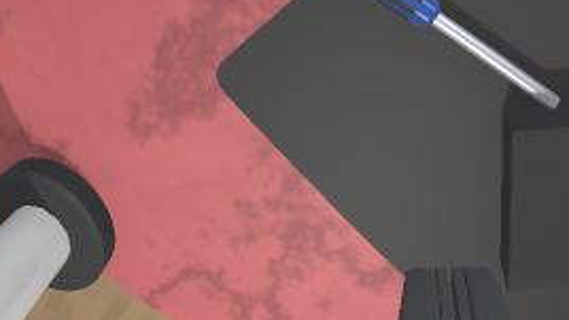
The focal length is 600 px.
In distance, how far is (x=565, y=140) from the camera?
257mm

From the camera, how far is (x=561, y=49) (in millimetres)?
268

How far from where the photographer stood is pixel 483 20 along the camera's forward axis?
0.885ft

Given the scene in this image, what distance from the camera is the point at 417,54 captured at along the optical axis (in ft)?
0.931

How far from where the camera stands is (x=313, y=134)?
314 millimetres

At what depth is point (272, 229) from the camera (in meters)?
0.347
